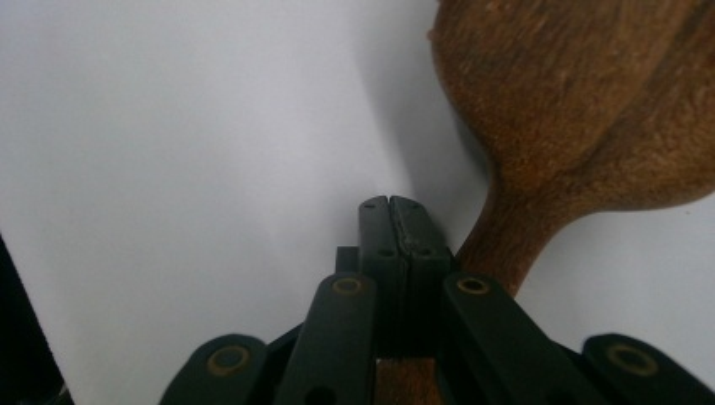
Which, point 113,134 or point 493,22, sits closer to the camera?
point 493,22

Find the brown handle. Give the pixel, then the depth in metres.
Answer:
(505, 237), 0.083 metres

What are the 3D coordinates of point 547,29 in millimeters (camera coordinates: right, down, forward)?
(32, -29, 62)

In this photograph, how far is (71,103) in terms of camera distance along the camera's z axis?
0.357 feet

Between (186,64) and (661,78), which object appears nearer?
(661,78)

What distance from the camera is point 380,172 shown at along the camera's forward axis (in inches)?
4.44

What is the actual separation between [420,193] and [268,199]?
47 mm

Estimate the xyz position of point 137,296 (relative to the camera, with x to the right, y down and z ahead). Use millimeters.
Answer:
(-68, 29, 113)

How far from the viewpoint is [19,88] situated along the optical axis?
10.8cm

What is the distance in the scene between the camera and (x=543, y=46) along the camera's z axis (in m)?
0.06

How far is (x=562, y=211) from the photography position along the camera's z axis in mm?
76

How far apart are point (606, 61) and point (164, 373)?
0.459 feet

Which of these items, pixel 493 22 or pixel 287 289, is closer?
pixel 493 22

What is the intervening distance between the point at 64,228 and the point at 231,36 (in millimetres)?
78

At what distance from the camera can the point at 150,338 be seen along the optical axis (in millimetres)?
114

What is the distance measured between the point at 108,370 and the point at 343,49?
123mm

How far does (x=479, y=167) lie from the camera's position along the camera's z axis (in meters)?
0.11

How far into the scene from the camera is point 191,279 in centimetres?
11.3
